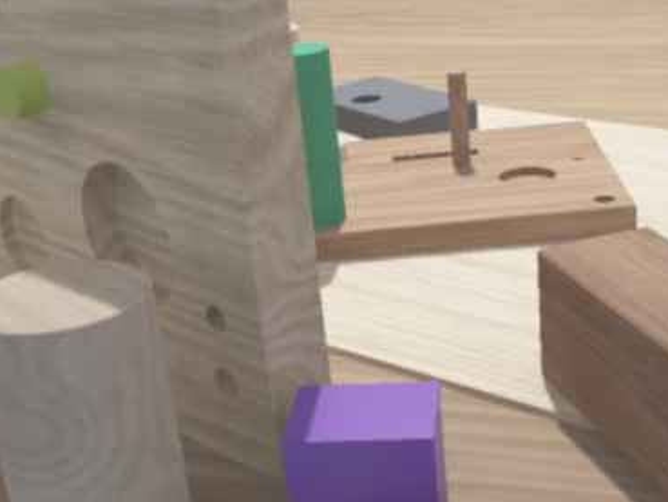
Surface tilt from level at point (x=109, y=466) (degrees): 90
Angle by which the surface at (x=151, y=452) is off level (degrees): 90
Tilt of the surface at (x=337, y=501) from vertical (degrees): 0
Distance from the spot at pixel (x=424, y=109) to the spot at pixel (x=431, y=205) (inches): 6
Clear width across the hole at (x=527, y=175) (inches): 1
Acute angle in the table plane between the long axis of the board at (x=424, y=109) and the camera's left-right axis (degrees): 56
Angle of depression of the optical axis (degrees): 21
